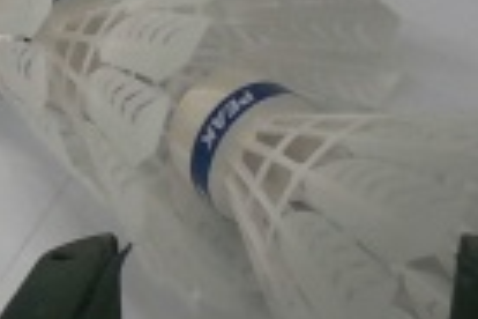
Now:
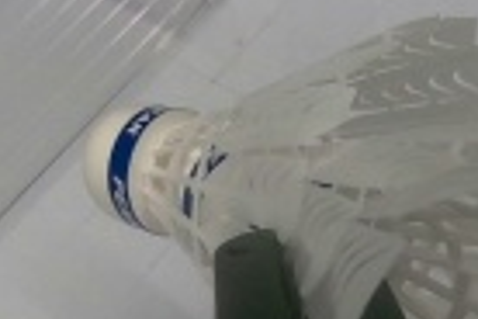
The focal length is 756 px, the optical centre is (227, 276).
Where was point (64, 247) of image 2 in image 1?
out of view
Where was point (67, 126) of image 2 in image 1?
out of view
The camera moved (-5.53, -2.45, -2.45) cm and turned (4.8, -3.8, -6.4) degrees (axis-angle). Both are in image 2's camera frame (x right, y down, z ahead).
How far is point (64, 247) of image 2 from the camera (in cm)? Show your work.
In image 1: out of view, so can't triangulate
Depth: about 23.6 cm
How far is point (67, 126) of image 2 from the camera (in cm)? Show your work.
In image 1: out of view, so can't triangulate
Depth: about 25.8 cm
